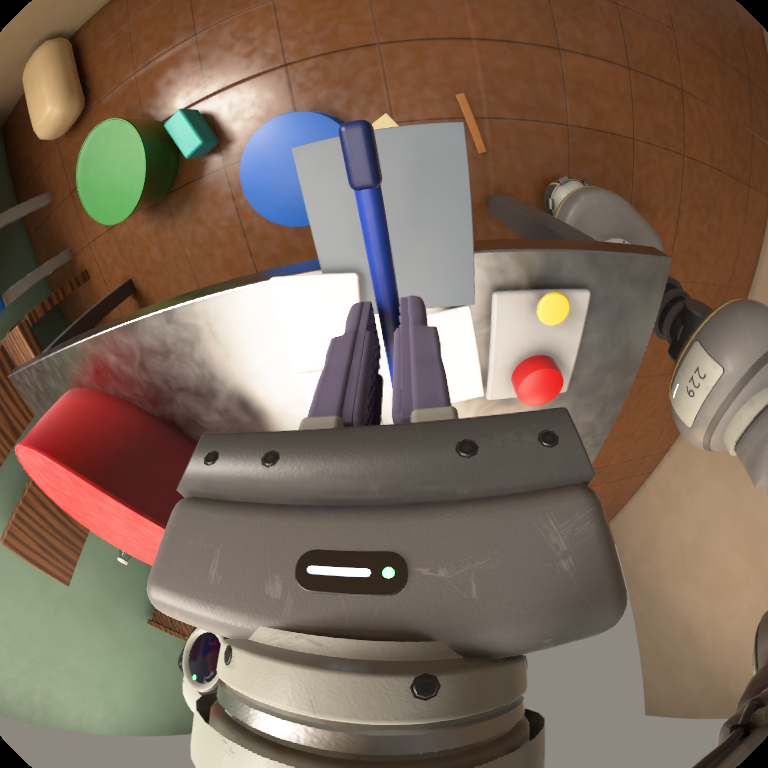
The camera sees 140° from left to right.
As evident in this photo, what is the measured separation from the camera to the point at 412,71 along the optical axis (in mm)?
622

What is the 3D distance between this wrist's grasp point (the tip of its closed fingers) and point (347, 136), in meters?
0.088

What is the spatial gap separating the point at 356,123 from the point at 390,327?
93 millimetres

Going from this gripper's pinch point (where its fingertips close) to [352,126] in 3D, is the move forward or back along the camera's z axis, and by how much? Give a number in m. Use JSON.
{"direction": "back", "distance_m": 0.063}

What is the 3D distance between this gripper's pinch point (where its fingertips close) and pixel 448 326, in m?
0.258

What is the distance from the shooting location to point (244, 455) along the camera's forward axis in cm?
6.9

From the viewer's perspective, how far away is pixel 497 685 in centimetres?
2.8

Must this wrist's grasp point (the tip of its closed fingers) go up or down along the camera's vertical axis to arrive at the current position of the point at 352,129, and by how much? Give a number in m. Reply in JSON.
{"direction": "up", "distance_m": 0.065}

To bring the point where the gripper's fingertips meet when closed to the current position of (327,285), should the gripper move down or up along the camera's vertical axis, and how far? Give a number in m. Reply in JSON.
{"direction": "up", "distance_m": 0.087}

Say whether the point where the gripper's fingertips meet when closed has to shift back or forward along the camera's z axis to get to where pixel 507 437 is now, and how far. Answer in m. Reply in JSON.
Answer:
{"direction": "back", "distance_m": 0.089}

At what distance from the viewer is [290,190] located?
798mm

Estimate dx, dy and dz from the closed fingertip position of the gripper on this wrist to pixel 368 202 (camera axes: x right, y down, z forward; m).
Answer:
(-0.009, -0.043, -0.041)

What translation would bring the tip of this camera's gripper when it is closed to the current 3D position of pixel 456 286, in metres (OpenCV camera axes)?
(0.084, -0.088, 0.207)

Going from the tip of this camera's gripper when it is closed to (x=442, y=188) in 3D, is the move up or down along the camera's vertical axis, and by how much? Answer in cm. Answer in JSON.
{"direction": "up", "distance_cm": 17.6}

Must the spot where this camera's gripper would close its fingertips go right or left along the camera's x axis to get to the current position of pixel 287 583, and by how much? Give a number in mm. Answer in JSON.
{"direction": "left", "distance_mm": 19}

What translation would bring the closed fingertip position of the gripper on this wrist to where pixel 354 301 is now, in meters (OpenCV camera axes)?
(-0.038, -0.070, 0.217)

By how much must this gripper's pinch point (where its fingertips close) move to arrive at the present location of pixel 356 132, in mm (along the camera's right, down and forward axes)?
(-13, -63, -61)

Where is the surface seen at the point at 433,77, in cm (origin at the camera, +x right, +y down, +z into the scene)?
(15.3, -94.7, 63.2)
